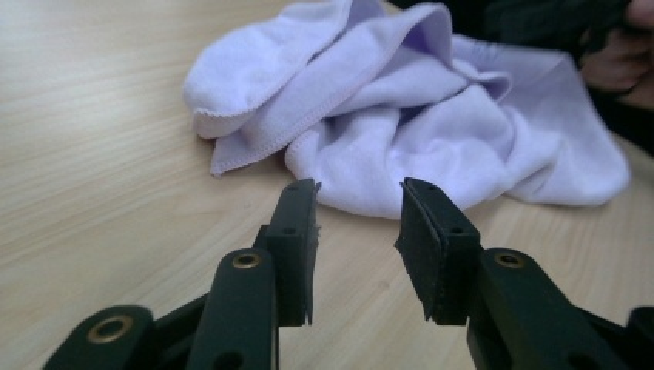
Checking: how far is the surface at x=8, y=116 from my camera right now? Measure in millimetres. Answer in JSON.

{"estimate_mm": 183}

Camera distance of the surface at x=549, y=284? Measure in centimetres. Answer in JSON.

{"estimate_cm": 6.2}

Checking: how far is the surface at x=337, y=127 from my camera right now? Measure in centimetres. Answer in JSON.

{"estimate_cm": 21.5}

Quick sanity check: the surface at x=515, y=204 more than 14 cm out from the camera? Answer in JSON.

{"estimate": true}

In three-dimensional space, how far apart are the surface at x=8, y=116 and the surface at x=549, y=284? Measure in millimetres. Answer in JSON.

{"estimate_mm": 255}

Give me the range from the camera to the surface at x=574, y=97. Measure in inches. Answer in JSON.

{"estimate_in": 11.0}

